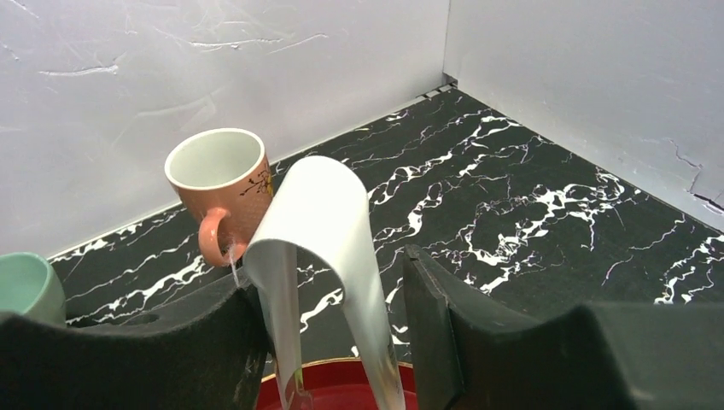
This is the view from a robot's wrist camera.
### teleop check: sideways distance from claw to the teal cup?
left by 27.2 centimeters

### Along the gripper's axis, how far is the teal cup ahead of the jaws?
7.2 centimeters

